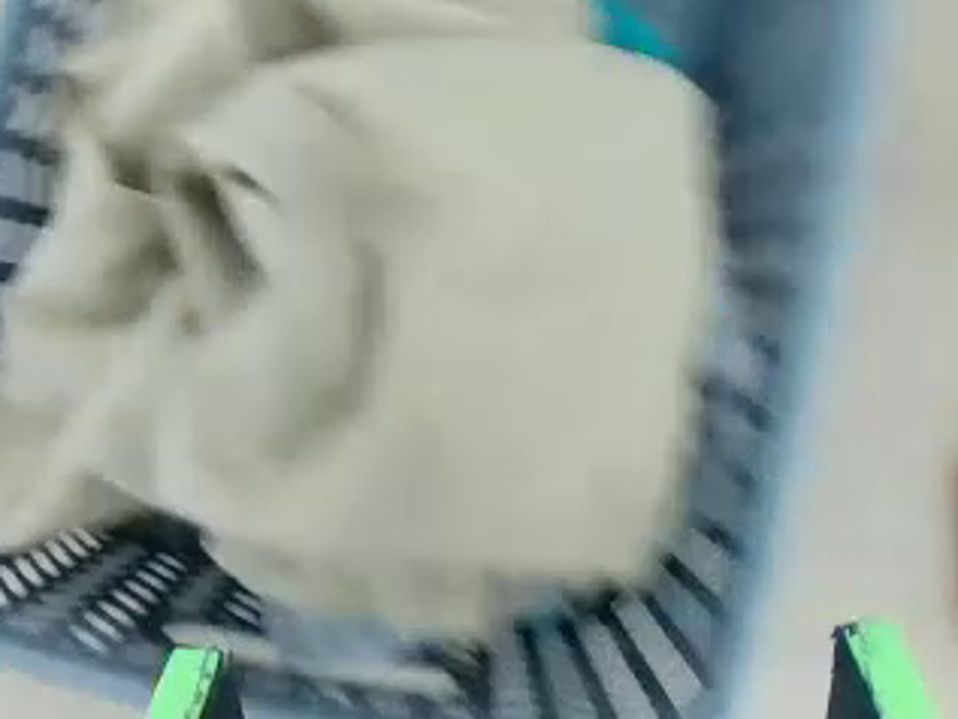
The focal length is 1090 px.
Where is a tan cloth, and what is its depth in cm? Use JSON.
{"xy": [358, 306], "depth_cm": 22.8}
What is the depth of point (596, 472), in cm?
24.5
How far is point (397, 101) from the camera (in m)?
0.242
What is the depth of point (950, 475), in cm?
39.4
